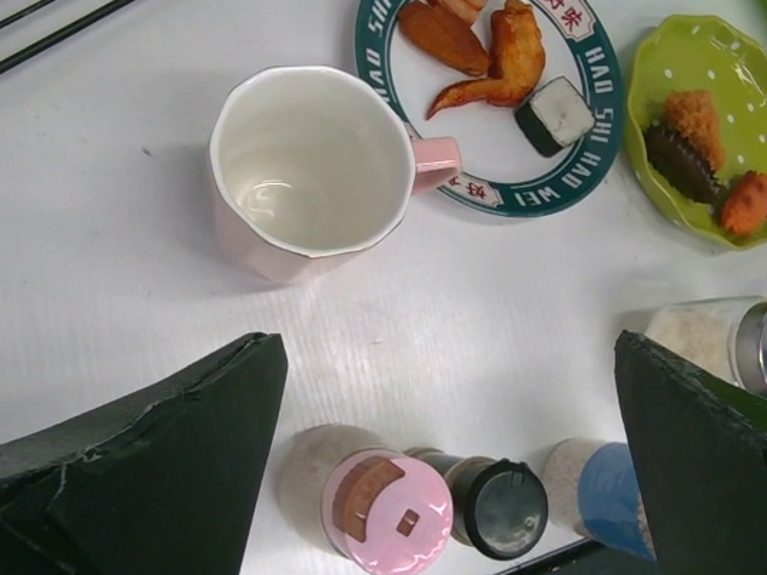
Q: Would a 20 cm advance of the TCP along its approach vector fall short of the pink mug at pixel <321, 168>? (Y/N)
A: N
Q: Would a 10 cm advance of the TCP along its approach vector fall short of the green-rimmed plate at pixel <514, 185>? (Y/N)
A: Y
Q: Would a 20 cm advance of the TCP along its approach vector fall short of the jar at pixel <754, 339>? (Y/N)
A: N
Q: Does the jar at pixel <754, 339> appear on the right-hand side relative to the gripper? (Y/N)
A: Y
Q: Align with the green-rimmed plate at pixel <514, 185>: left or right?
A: right
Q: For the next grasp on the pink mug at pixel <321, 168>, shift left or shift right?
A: left
